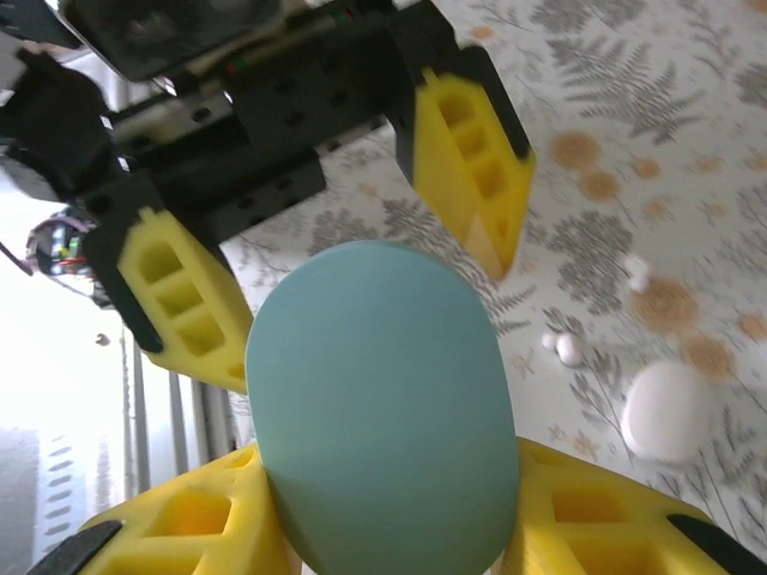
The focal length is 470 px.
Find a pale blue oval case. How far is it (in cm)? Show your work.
Position in the image: (379, 394)
Edge pixels: (256, 437), (507, 391)
Size in pixels = √((507 - 256)² + (437 - 391)²) = 255 px
Physical size ≈ 3.9 cm
Depth = focal length · physical size / size in pixels = 470 · 3.9 / 255 = 7.2 cm
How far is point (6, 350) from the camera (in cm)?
40.7
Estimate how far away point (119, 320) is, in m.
0.395
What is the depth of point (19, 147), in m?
0.325
